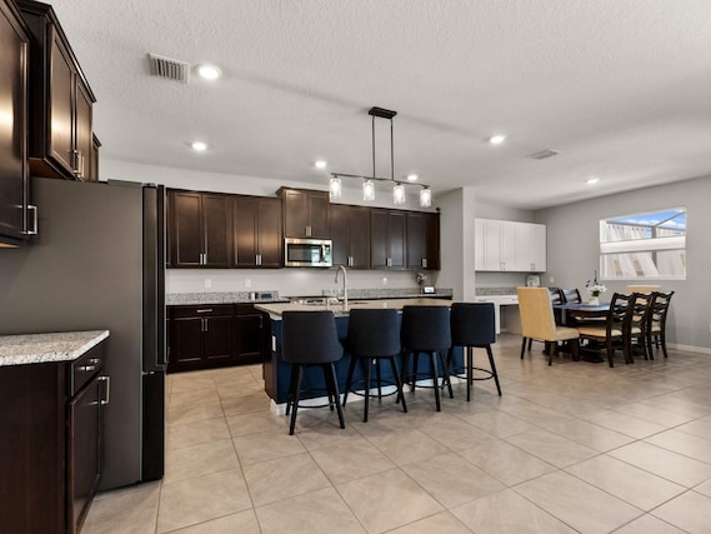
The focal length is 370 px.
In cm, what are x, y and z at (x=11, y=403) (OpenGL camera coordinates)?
(-132, -52, -139)

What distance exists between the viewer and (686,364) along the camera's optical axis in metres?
4.93

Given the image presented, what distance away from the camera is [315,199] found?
5.54 meters

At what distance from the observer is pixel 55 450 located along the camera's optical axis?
1437 mm

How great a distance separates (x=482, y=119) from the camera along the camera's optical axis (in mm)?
3564

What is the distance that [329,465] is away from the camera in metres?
2.30

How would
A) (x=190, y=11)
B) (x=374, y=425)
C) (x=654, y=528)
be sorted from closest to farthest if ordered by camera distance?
1. (x=654, y=528)
2. (x=190, y=11)
3. (x=374, y=425)

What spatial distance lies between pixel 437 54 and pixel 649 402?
355 centimetres

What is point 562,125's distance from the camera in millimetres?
3720

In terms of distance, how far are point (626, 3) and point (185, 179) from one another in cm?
485

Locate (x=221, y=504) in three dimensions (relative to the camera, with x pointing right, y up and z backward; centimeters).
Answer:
(-70, -124, -192)

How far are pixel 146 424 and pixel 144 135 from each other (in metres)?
3.00

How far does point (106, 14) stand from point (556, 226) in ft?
26.2

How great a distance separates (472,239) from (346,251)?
7.05 ft

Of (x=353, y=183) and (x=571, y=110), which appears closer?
(x=571, y=110)

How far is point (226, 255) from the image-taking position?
5.00m

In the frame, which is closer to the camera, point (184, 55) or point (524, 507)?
point (524, 507)

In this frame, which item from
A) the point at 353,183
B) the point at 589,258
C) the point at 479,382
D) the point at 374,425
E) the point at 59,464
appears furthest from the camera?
the point at 589,258

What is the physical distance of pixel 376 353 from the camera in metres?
2.98

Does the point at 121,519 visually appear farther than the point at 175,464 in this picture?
No

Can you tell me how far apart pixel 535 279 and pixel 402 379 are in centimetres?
571

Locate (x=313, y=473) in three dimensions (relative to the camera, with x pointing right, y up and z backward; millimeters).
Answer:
(-256, -1237, -2217)

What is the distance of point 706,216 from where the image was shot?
5.58 m
